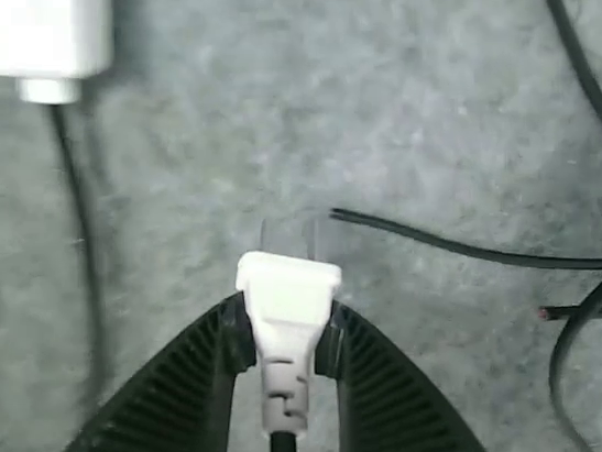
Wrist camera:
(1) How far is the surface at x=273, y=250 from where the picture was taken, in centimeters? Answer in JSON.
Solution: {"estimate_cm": 16.5}
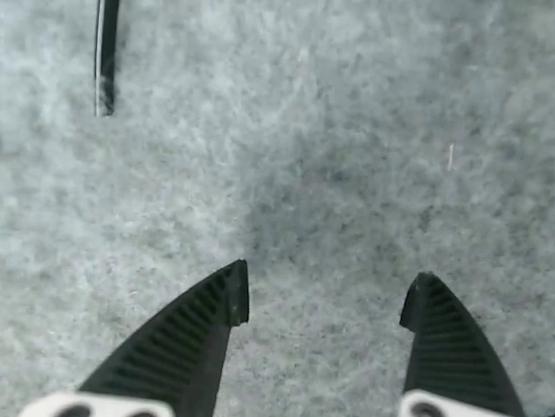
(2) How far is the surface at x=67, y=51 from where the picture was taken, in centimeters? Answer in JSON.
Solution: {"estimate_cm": 11.1}
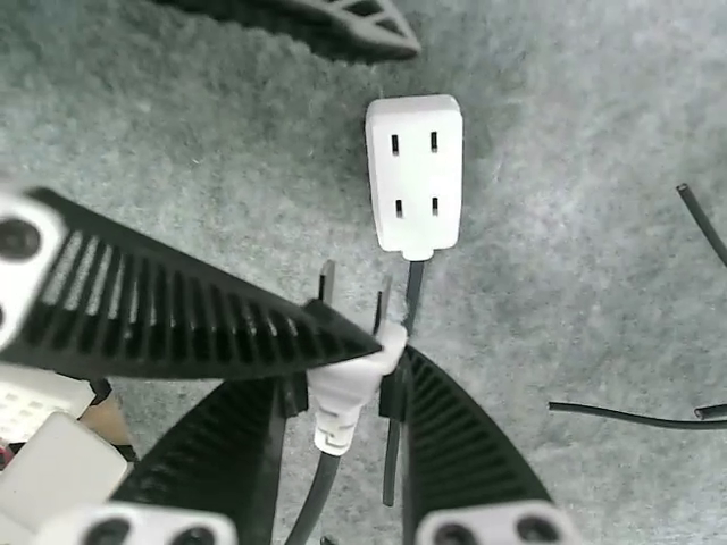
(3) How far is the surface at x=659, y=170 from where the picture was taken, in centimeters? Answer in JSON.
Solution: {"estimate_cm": 17.7}
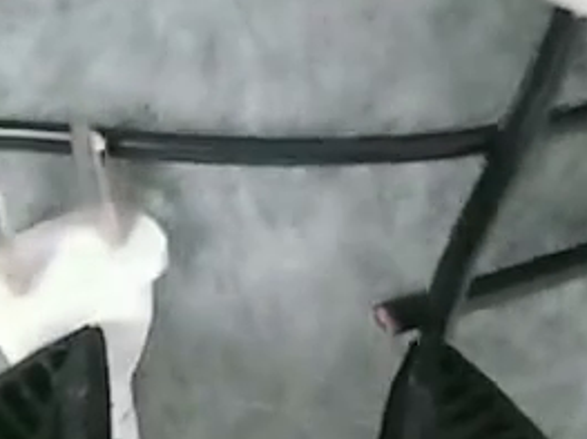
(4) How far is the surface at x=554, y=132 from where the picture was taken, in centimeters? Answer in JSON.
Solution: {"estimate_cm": 14.0}
